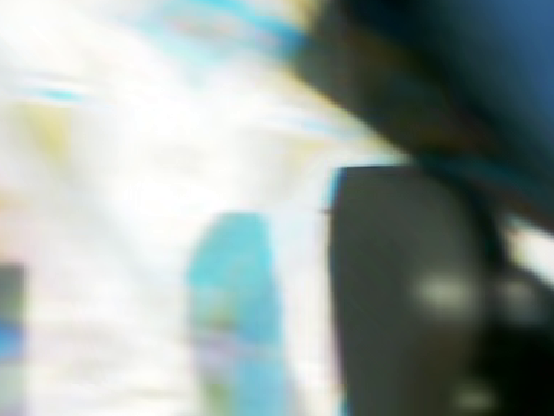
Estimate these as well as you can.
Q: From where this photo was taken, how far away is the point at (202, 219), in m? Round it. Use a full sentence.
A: The point at (202, 219) lies at roughly 0.15 m from the camera.
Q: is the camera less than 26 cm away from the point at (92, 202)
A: yes
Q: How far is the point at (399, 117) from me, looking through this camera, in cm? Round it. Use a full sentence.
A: The camera sees the point at (399, 117) at a depth of 17 cm.
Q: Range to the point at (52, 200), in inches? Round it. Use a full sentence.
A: The depth of the point at (52, 200) is 6 in.
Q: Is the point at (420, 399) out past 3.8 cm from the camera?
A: yes
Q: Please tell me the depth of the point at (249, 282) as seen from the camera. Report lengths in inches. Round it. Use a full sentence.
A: From the lens, the point at (249, 282) is about 6 in away.
